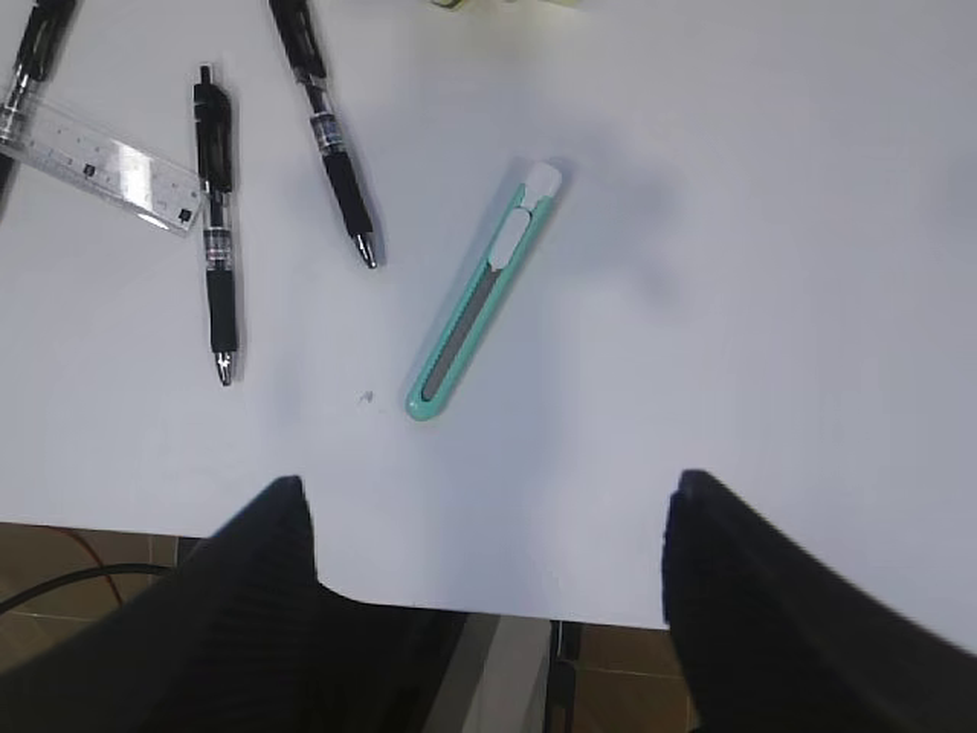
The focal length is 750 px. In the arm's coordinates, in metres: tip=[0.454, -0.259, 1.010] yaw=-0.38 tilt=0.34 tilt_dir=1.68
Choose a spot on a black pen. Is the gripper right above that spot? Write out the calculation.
Black pen: pixel (41, 23)
Going straight down, the gripper lands at: (554, 331)
Gap right in the image ≈ -0.244 m
Gap up in the image ≈ 0.143 m
Image right, in the arm's axes = (cos(yaw), sin(yaw)) = (cos(-0.38), sin(-0.38)) = (0.929, -0.371)
Image up, in the arm's axes = (-sin(yaw), cos(yaw)) = (0.371, 0.929)
Move = gap right × image right + gap up × image up = -0.244 × (0.929, -0.371) + 0.143 × (0.371, 0.929) = (-0.174, 0.223) m
New position = tip + move = (0.454, -0.259) + (-0.174, 0.223) = (0.280, -0.036) m
Distance to move = √((-0.174)² + 0.223²) = 0.283 m
Lined up (within 0.02 m)? 0.283 ≥ 0.02, so no
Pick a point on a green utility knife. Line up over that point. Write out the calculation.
Green utility knife: pixel (530, 206)
Going straight down, the gripper lands at: (554, 331)
Gap right in the image ≈ -0.011 m
Gap up in the image ≈ 0.055 m
Image right, in the arm's axes = (cos(yaw), sin(yaw)) = (cos(-0.38), sin(-0.38)) = (0.929, -0.371)
Image up, in the arm's axes = (-sin(yaw), cos(yaw)) = (0.371, 0.929)
Move = gap right × image right + gap up × image up = -0.011 × (0.929, -0.371) + 0.055 × (0.371, 0.929) = (0.010, 0.055) m
New position = tip + move = (0.454, -0.259) + (0.010, 0.055) = (0.464, -0.204) m
Distance to move = √(0.010² + 0.055²) = 0.056 m
Lined up before moving (within 0.02 m)? 0.056 ≥ 0.02, so no
